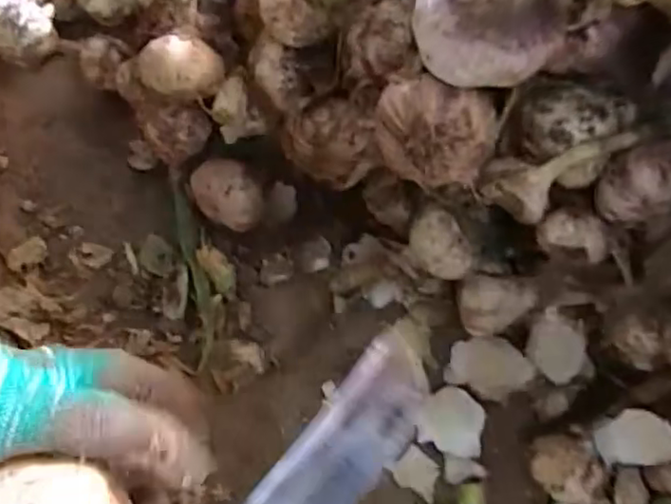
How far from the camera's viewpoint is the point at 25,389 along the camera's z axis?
200 mm

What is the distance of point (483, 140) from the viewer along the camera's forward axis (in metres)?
0.30

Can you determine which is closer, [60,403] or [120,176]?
[60,403]

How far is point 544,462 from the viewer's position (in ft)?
1.18

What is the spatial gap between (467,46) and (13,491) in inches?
9.29

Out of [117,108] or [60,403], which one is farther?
[117,108]

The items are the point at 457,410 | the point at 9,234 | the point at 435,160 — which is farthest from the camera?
the point at 9,234

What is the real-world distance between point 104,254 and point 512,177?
0.919 ft

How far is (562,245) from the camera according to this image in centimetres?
32.3

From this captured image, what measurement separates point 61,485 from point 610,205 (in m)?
0.27

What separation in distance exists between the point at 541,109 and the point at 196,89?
0.20 metres

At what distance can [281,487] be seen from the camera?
0.638ft

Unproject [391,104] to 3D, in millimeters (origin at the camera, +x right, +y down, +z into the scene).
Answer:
(26, -69, 300)

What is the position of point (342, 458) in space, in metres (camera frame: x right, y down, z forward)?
(0.002, 0.060, 0.183)

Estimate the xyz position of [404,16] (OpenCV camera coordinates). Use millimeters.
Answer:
(32, -110, 299)

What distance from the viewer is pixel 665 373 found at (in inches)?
14.67

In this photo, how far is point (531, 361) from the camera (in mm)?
396

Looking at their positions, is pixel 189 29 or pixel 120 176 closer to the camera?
pixel 189 29

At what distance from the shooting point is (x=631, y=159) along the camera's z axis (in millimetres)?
301

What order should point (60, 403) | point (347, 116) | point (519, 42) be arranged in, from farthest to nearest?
point (347, 116) > point (519, 42) > point (60, 403)

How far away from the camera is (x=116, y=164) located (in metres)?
0.46

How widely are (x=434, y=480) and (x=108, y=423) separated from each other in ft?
0.79

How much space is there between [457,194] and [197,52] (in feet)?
0.58
